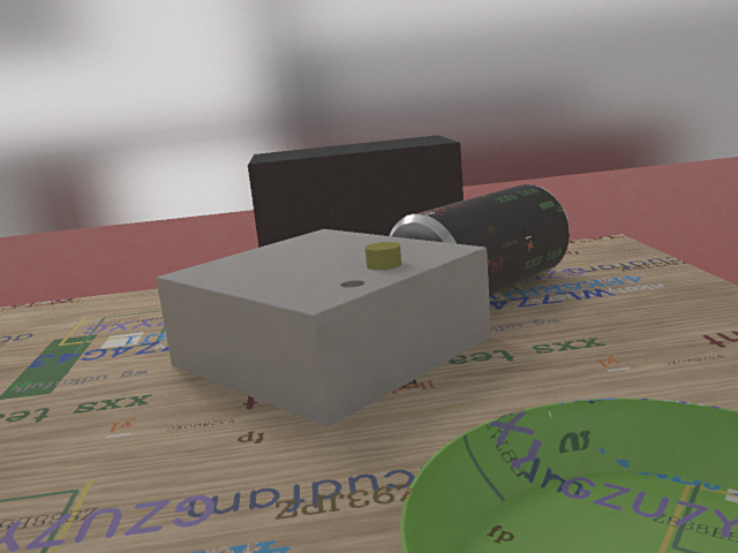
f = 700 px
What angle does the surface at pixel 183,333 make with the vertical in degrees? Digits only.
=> 0
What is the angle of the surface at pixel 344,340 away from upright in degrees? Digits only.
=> 0
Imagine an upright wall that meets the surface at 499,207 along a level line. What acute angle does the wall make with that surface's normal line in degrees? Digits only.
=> 32
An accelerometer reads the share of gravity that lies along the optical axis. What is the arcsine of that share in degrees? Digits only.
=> 16
